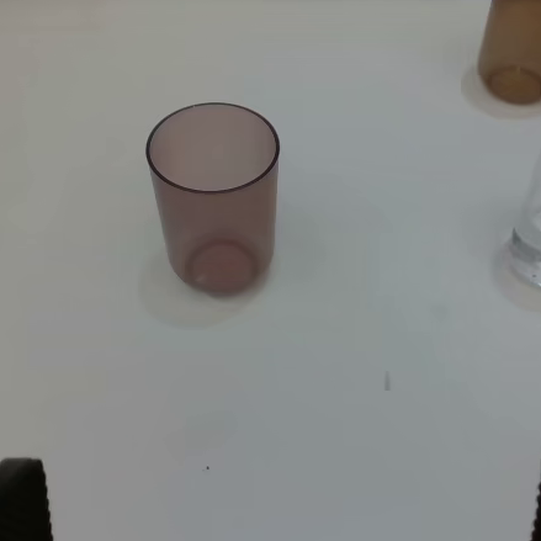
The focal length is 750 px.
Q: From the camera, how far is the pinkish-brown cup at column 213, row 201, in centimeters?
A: about 39.3 centimetres
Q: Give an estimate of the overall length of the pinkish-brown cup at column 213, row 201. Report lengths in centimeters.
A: about 11.5 centimetres
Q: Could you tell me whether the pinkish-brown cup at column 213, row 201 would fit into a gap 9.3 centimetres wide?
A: yes
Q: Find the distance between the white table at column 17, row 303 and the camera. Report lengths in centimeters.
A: about 46.2 centimetres
